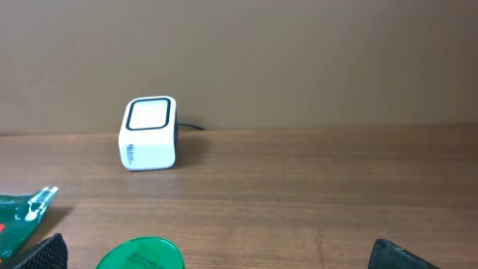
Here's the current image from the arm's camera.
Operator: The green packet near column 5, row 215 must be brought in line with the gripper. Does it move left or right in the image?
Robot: right
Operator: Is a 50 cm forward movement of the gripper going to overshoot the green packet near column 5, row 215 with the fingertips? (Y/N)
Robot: Y
